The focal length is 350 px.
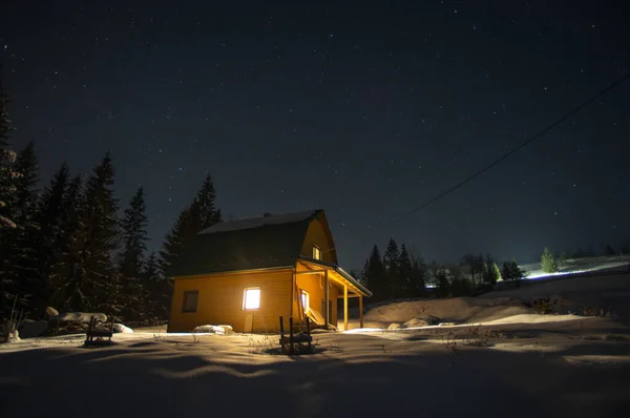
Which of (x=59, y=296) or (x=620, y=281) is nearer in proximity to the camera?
(x=59, y=296)

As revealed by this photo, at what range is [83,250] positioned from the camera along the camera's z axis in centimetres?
2570

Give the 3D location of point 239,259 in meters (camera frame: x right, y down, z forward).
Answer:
(-3.99, 2.71, 18.70)

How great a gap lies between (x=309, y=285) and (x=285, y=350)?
1338 centimetres

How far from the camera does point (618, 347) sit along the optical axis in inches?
222

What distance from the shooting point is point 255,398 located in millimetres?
4285

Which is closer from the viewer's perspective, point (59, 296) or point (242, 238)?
point (242, 238)

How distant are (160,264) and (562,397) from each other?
1491 inches

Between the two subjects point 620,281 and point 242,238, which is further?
point 620,281

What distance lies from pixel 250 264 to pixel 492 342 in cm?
1289

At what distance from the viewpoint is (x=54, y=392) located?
16.0 feet

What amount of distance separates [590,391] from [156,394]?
17.0 ft

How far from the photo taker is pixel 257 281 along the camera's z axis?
17797mm

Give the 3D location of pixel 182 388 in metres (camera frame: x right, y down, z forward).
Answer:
(-1.75, 2.36, 4.63)

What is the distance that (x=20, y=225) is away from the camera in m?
24.6

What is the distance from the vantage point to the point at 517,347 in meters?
6.23

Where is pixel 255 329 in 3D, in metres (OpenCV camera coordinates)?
(-2.86, 5.80, 16.98)

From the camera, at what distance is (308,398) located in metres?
4.23

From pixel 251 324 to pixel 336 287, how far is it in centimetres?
1026

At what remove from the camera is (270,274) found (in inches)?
696

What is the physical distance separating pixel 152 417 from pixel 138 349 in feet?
11.1

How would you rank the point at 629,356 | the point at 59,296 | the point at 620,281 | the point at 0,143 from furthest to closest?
the point at 620,281 → the point at 59,296 → the point at 0,143 → the point at 629,356

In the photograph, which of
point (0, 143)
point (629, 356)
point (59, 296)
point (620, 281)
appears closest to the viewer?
point (629, 356)
